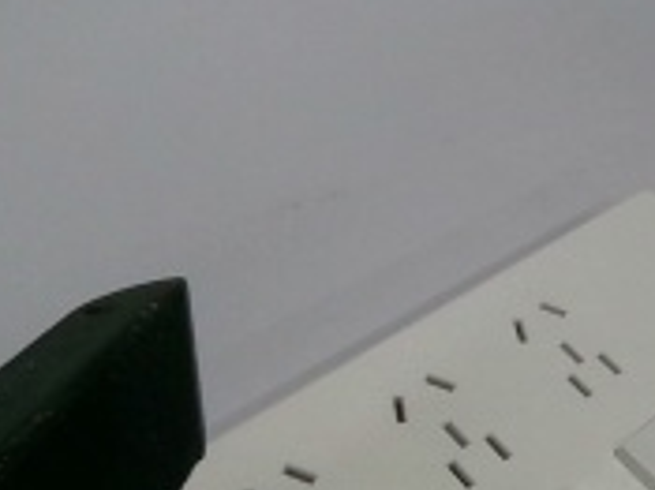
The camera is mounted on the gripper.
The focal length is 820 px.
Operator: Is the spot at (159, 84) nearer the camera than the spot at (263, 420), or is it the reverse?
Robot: The spot at (263, 420)
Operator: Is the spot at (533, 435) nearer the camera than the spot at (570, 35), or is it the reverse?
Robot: The spot at (533, 435)
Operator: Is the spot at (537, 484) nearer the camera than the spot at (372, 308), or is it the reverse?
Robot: The spot at (537, 484)
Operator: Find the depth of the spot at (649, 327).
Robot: 22.7 centimetres
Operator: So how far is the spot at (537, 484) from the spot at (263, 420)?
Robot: 6.9 centimetres
